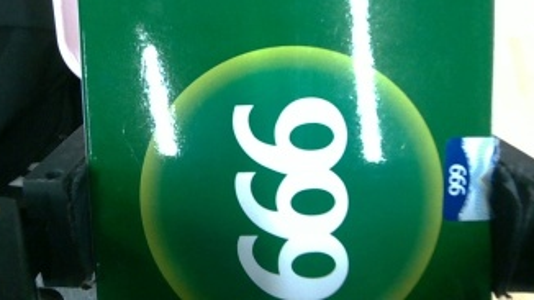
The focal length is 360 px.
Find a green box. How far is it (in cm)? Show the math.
Position in the image: (287, 71)
Edge pixels: (86, 127), (491, 125)
Apparent span = sqrt((491 - 86)^2 + (127 - 125)^2) = 405 px
Actual span: about 7.7 cm
Distance = focal length * actual span / apparent span = 360 * 7.7 / 405 = 6.8 cm
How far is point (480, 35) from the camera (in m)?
0.065
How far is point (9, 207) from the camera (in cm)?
6.4
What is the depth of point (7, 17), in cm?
27.1
